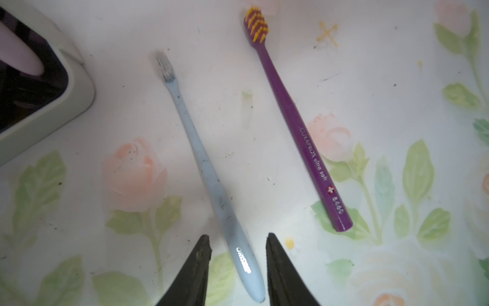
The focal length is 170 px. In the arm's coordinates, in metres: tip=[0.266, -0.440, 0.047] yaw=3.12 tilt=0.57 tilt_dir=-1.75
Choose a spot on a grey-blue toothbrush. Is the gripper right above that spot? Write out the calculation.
Grey-blue toothbrush: at (238, 244)
Where the gripper would land: (234, 223)
Error right in the image ≈ 0.002 m
Error up in the image ≈ -0.015 m
Image right, in the arm's axes = (cos(yaw), sin(yaw)) = (cos(3.12), sin(3.12)) = (-1.000, 0.022)
Image up, in the arm's axes = (-sin(yaw), cos(yaw)) = (-0.022, -1.000)
Move = error right × image right + error up × image up = 0.002 × (-1.000, 0.022) + (-0.015) × (-0.022, -1.000) = (-0.002, 0.015) m
Goal = tip + move = (0.266, -0.440) + (-0.002, 0.015) = (0.264, -0.425) m
Distance to move = √((-0.002)² + 0.015²) = 0.015 m
Lined up (within 0.02 m)? 0.015 < 0.02, so yes
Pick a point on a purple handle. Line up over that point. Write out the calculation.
Purple handle: at (342, 222)
Where the gripper would land: (234, 223)
Error right in the image ≈ 0.082 m
Error up in the image ≈ 0.000 m
Image right, in the arm's axes = (cos(yaw), sin(yaw)) = (cos(3.12), sin(3.12)) = (-1.000, 0.022)
Image up, in the arm's axes = (-sin(yaw), cos(yaw)) = (-0.022, -1.000)
Move = error right × image right + error up × image up = 0.082 × (-1.000, 0.022) + 0.000 × (-0.022, -1.000) = (-0.082, 0.002) m
Goal = tip + move = (0.266, -0.440) + (-0.082, 0.002) = (0.184, -0.438) m
Distance to move = √((-0.082)² + 0.002²) = 0.082 m
Lined up to begin with (within 0.02 m)? 0.082 ≥ 0.02, so no
